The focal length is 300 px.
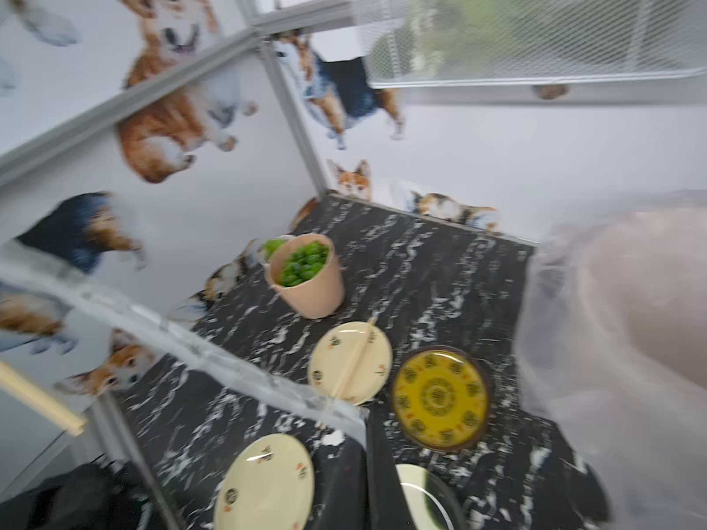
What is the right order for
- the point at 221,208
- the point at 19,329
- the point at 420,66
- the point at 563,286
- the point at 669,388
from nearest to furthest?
the point at 669,388 → the point at 563,286 → the point at 420,66 → the point at 19,329 → the point at 221,208

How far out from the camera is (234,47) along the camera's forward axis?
655 mm

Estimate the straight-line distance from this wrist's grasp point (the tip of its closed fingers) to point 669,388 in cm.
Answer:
21.6

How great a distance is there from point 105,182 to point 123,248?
124 millimetres

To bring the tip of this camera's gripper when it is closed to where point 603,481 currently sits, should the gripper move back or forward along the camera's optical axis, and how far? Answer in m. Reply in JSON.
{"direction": "forward", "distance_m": 0.083}

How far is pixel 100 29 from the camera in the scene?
521mm

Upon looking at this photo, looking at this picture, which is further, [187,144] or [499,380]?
[187,144]

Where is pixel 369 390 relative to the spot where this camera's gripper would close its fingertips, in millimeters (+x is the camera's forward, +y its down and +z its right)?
(390, 141, 21)

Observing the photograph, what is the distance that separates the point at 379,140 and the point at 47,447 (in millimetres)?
931

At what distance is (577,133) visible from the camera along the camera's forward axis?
0.454m

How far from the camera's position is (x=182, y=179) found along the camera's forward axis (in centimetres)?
67.0

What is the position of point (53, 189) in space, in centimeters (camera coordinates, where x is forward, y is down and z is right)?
(53.0, -11.8, -50.4)

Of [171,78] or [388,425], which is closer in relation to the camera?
[388,425]

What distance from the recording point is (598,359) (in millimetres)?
213

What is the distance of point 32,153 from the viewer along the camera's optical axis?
488 mm

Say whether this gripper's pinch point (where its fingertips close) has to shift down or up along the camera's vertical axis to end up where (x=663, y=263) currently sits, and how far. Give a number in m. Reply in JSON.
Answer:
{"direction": "up", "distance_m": 0.053}

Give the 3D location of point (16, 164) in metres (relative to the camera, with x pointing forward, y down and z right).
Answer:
(0.480, -0.142, -0.509)

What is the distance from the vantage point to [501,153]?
554mm

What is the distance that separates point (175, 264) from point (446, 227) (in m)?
0.636

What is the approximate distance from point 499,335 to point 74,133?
2.529 ft

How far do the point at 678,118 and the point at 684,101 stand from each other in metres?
0.020

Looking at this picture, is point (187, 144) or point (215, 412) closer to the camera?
point (215, 412)

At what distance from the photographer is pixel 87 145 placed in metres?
0.546

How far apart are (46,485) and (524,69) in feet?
2.480

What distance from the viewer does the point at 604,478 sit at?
6.95 inches

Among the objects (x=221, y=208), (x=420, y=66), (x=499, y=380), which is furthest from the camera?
(x=221, y=208)

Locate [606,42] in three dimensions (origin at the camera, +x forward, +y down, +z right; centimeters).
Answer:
(27.9, -20.3, 24.9)
